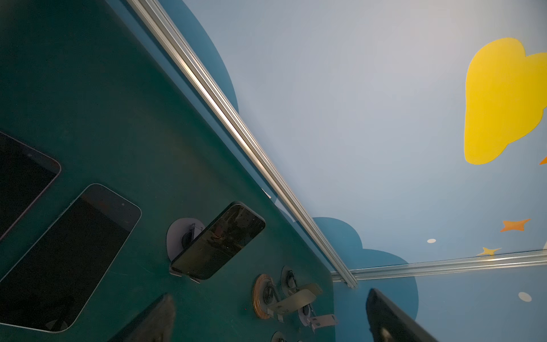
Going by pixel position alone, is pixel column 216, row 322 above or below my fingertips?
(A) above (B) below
B
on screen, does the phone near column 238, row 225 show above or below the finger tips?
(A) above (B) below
A
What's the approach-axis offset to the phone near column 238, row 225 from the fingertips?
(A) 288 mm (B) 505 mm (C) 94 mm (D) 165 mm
D
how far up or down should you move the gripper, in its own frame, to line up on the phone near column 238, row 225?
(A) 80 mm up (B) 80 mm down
B
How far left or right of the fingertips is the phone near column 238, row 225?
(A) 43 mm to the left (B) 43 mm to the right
A
